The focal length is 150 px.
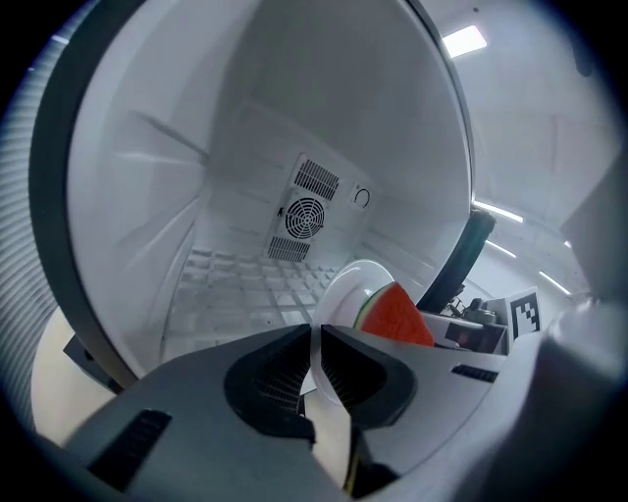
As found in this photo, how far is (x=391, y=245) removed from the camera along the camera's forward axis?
0.310 meters

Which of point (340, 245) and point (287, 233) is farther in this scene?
point (340, 245)

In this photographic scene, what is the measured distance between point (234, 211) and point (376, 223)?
0.311 meters

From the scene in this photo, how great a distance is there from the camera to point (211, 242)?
21.9 centimetres

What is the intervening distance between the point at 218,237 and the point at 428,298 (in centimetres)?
40.7

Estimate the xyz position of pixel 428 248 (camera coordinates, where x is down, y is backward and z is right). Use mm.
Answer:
(-9, -247, 225)

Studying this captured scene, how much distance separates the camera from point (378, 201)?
0.344 meters

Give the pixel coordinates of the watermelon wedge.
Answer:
(395, 317)

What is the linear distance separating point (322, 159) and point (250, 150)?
123mm

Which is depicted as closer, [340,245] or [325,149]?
[325,149]

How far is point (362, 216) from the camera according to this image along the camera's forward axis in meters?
0.354

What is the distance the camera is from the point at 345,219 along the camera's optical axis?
33.5 cm

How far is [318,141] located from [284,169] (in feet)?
0.253

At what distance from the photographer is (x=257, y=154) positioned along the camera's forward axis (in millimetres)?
189

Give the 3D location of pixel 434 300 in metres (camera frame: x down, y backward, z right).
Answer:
(0.095, -0.241, 0.243)

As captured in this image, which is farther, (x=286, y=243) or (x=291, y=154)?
(x=286, y=243)

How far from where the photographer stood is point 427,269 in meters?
0.243

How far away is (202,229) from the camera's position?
20.1cm
